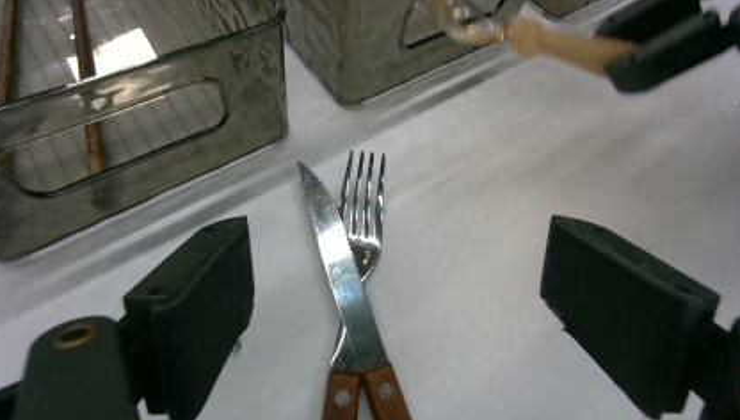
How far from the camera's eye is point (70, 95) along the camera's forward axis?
126mm

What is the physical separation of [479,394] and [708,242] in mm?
166

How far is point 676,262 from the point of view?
0.689ft

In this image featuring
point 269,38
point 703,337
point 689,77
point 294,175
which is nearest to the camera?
point 703,337

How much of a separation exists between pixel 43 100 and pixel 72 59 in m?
0.138

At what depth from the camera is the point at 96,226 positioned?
0.596ft

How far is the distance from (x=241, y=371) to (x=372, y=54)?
168 millimetres

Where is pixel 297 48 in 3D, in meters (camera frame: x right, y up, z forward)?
(-0.046, 0.103, 0.246)

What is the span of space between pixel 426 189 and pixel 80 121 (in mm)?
157

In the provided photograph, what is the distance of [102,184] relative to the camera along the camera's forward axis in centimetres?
16.3

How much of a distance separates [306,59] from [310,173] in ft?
0.282

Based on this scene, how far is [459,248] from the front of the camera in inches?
7.83

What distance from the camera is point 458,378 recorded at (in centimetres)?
16.8

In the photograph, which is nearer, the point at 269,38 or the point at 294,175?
the point at 269,38

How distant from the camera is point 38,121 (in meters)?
0.127

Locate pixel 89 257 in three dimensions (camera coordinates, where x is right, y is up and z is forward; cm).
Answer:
(-12.9, -2.2, 17.5)

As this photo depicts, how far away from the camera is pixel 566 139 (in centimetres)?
24.4

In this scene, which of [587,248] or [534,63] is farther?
[534,63]

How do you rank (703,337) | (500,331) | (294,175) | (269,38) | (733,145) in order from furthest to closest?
1. (733,145)
2. (294,175)
3. (500,331)
4. (269,38)
5. (703,337)

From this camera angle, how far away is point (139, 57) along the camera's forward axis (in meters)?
0.233

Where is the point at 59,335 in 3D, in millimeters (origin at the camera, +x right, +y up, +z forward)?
(-49, -20, 60)

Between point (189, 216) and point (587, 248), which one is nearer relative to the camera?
point (587, 248)

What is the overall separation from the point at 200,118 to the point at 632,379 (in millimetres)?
220
